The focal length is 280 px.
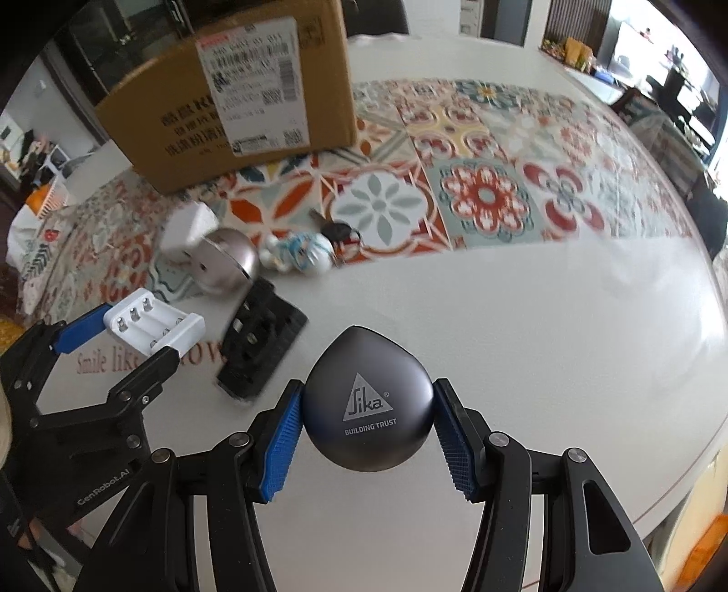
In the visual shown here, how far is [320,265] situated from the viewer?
6.84 inches

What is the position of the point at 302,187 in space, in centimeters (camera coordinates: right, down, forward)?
(-5.6, -10.9, 22.1)

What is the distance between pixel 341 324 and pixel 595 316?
19.4cm

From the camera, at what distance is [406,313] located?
0.584ft

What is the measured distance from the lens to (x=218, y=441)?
15.9 cm

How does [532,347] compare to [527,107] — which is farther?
[527,107]

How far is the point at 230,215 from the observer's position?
21.9 centimetres

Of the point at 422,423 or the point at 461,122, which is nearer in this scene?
the point at 422,423

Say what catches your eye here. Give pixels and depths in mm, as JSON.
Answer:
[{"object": "patterned mat", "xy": [487, 191], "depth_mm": 206}, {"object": "white tabletop", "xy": [546, 328], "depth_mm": 166}, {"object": "dark grey teardrop-shaped case", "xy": [367, 410], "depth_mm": 97}]

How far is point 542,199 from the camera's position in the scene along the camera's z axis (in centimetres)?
20.1

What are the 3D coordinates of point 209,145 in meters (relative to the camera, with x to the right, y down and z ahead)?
(-0.145, -0.154, 0.193)

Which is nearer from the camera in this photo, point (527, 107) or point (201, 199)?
point (201, 199)

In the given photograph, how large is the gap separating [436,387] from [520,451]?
0.046m

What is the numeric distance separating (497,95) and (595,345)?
0.336m

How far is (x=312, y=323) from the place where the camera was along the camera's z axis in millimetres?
181

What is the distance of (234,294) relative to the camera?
0.631ft

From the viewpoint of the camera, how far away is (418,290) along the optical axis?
182mm

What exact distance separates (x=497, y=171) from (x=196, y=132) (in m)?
0.273
